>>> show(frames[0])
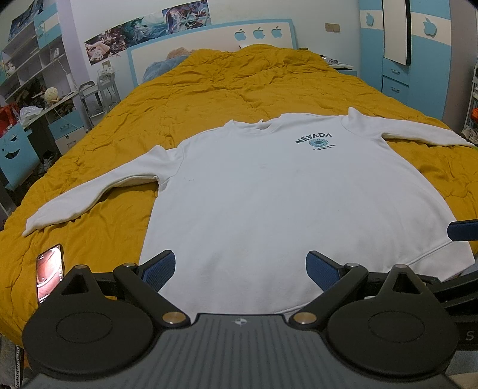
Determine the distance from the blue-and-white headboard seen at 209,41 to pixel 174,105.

1246mm

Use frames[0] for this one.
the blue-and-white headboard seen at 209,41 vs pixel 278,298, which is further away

the blue-and-white headboard seen at 209,41

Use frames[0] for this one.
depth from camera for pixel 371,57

1749mm

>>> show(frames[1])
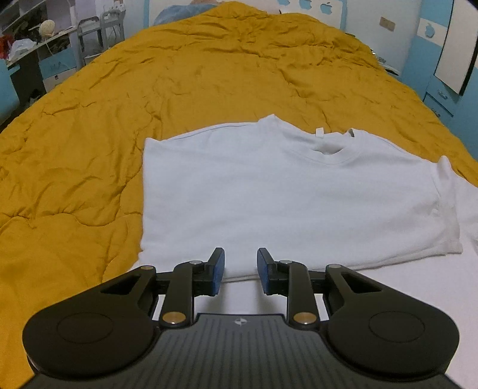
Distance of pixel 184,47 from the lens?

829mm

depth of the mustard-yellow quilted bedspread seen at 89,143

321mm

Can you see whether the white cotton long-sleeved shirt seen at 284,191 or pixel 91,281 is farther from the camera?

the white cotton long-sleeved shirt seen at 284,191

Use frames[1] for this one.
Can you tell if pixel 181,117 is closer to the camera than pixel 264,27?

yes

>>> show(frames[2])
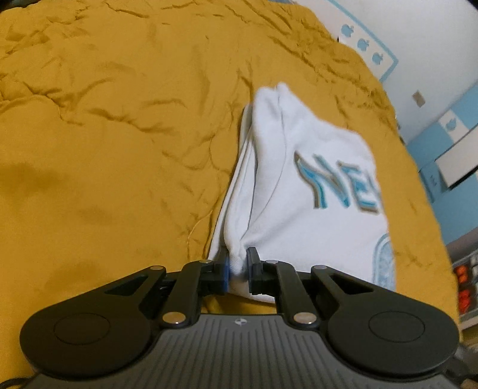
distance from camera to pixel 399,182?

523mm

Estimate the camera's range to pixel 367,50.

1337mm

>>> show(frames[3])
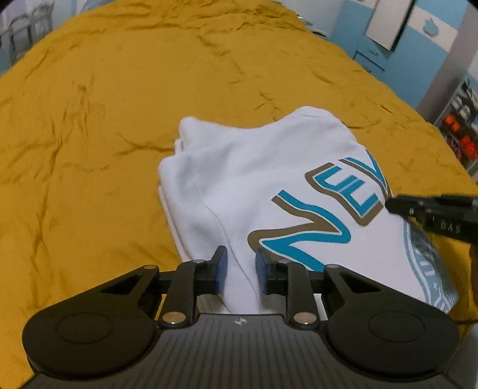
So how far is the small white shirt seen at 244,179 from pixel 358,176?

140mm

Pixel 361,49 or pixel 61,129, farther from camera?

pixel 361,49

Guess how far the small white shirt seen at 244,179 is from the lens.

197mm

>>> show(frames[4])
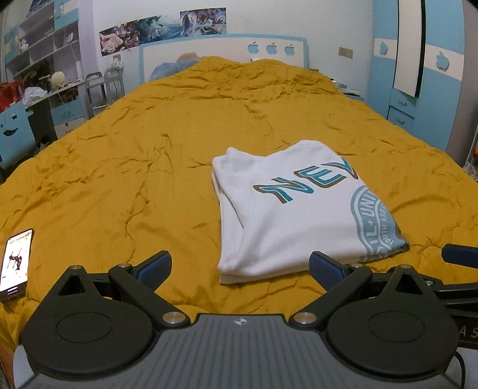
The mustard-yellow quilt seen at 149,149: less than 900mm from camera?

yes

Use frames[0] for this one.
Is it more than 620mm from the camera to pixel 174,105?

yes

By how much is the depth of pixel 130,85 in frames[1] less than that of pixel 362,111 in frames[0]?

146mm

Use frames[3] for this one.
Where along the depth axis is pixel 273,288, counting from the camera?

99mm

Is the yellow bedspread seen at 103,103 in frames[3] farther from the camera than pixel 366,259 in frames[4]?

yes

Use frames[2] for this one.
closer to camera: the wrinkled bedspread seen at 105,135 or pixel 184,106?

the wrinkled bedspread seen at 105,135

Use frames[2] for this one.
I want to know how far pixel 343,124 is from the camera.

508mm

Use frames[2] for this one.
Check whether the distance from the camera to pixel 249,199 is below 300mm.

yes

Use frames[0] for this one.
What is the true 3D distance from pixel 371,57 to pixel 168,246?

2685mm

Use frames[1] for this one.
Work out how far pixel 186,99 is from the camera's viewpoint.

435mm

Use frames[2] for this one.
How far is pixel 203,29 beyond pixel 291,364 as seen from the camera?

377mm

